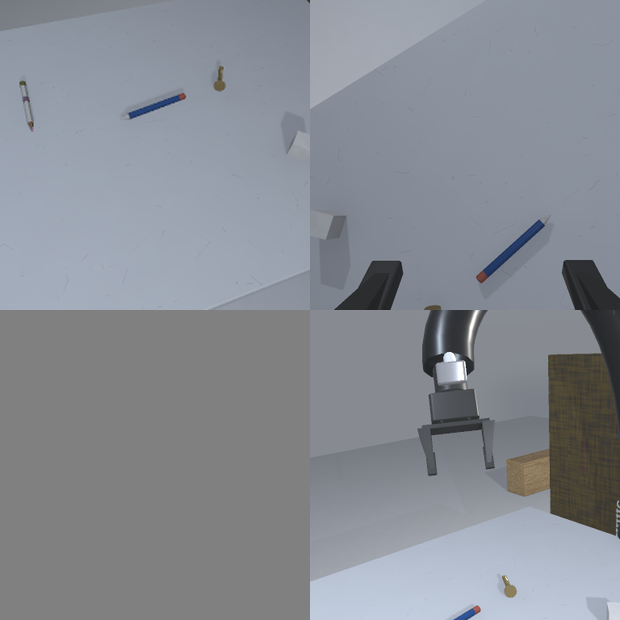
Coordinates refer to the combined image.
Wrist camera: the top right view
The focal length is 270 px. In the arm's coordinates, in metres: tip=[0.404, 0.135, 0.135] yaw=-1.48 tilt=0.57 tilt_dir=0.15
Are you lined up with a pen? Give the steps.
Pen: at (512, 249)
Going straight down, the gripper lands at: (490, 228)
Offset right in the picture ≈ 0.026 m
Offset up in the picture ≈ -0.023 m
Picture right, in the arm's axes = (cos(yaw), sin(yaw)) = (cos(-1.48), sin(-1.48)) = (0.091, -0.996)
Picture up, in the arm's axes = (-sin(yaw), cos(yaw)) = (0.996, 0.091)
Move = offset right × picture right + offset up × picture up = 0.026 × (0.091, -0.996) + (-0.023) × (0.996, 0.091) = (-0.021, -0.028) m
Target = tip + move = (0.404, 0.135) + (-0.021, -0.028) = (0.383, 0.107) m
Distance to move = √((-0.021)² + (-0.028)²) = 0.035 m
Lined up (within 0.02 m)? 0.035 ≥ 0.02, so no
